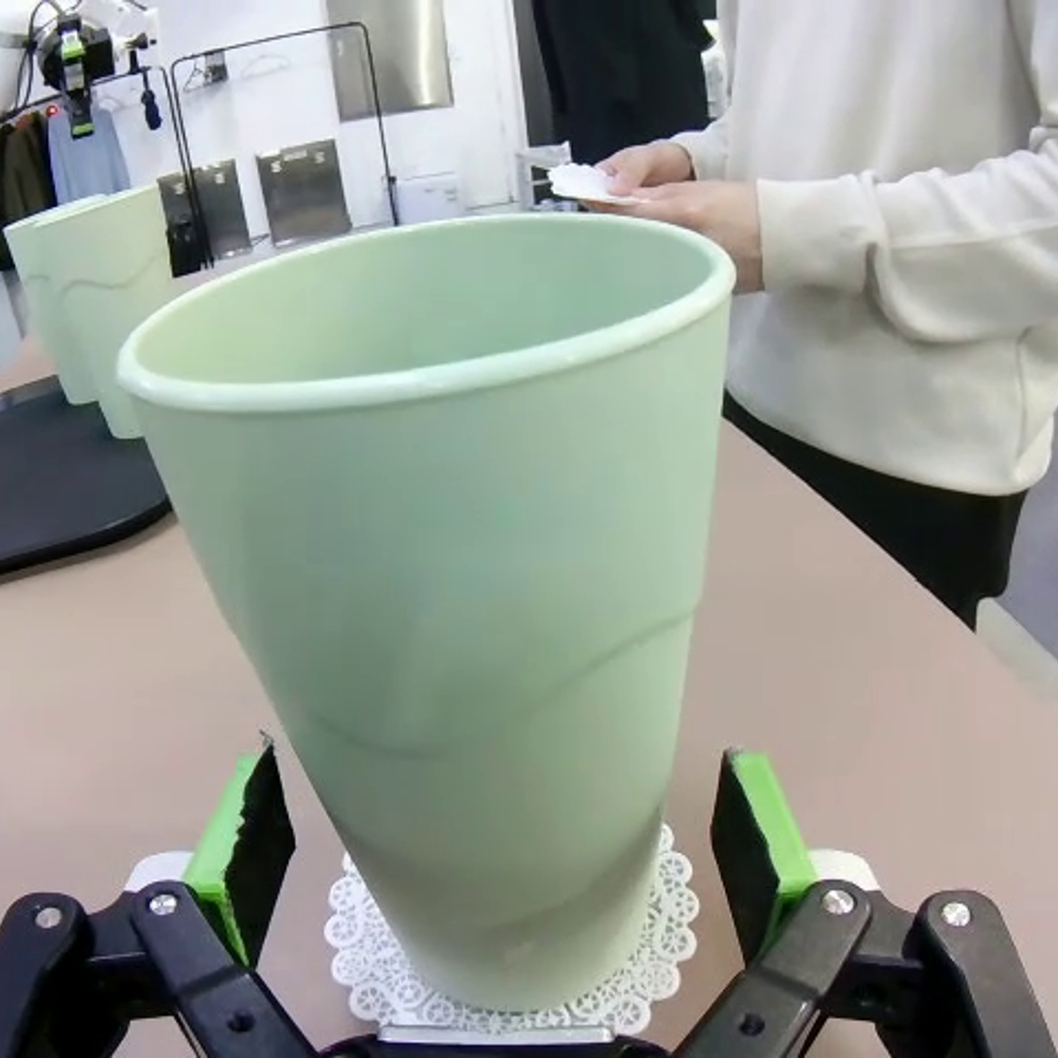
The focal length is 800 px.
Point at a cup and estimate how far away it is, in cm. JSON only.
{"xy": [430, 439], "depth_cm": 7.6}
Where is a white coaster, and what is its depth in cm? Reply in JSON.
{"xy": [373, 968], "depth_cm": 18.4}
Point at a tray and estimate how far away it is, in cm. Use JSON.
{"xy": [25, 483], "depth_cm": 46.5}
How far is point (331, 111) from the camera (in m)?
3.585
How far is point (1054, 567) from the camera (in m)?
1.669
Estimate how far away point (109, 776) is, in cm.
24.9
